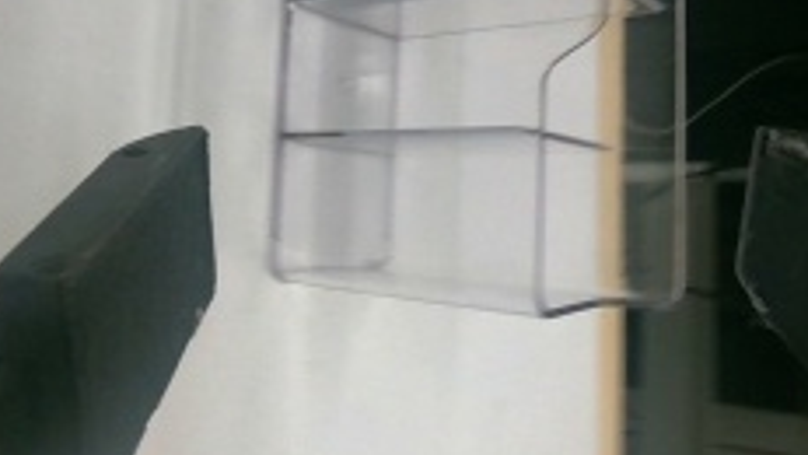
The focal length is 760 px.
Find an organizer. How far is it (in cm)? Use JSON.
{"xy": [466, 194], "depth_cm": 18.3}
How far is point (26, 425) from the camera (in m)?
0.066
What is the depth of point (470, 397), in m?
0.309
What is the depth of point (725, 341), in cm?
154.6
